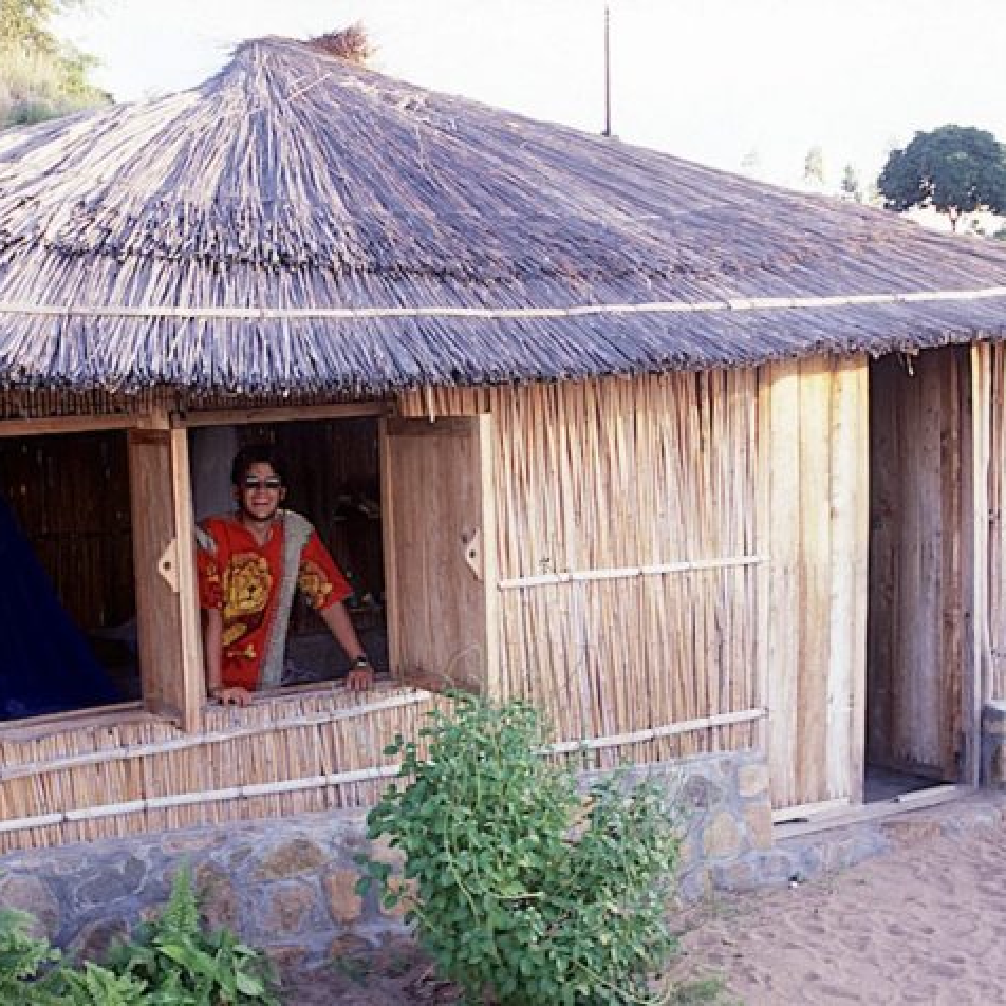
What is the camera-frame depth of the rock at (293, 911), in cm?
456.2
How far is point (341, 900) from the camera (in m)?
4.62
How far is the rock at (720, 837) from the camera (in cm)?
516.8
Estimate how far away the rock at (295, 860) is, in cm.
453.9
